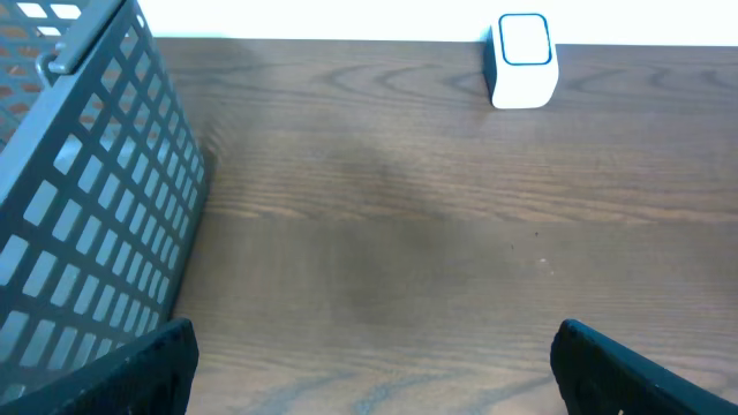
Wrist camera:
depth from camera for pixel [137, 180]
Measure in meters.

around 0.313m

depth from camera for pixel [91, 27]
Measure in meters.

around 0.230m

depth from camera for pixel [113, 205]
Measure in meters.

around 0.284m

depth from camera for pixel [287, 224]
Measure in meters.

around 0.474m

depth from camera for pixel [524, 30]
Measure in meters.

around 0.533m

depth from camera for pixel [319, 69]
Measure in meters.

around 0.608m

